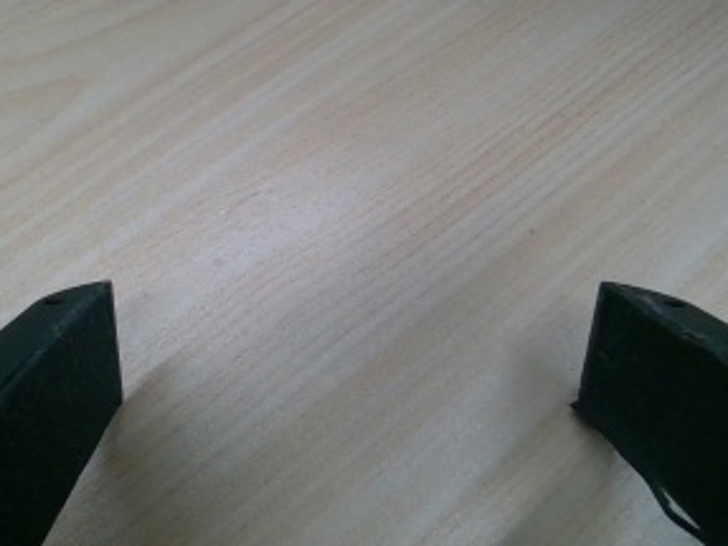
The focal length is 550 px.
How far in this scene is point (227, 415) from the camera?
100mm

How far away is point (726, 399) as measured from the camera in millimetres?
69

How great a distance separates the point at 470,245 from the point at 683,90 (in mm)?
73

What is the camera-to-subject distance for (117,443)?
0.313 ft

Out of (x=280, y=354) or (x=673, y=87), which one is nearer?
(x=280, y=354)

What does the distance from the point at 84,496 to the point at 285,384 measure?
0.132 ft

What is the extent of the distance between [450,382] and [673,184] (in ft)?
0.235

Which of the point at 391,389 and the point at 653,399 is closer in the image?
the point at 653,399

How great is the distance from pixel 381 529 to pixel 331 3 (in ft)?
0.443

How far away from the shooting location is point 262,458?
0.316 ft

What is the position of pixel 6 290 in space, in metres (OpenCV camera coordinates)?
(-0.075, 0.004, 0.108)

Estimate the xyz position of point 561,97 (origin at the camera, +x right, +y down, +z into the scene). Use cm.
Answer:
(4.8, -4.3, 14.3)

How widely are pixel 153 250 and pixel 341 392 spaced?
51 millimetres

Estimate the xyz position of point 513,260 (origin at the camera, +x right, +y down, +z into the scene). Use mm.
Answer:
(31, -3, 120)

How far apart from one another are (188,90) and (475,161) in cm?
7.4

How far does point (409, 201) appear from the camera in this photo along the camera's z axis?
4.92 inches

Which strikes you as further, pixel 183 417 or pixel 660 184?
pixel 660 184

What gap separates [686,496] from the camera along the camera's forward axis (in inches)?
2.97

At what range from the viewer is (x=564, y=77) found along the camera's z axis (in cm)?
14.6

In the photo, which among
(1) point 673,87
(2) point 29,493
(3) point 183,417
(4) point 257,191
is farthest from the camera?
(1) point 673,87

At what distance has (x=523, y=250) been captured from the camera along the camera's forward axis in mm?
121

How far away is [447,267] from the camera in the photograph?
0.386ft

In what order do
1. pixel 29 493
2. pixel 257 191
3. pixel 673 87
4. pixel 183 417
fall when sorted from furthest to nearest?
1. pixel 673 87
2. pixel 257 191
3. pixel 183 417
4. pixel 29 493
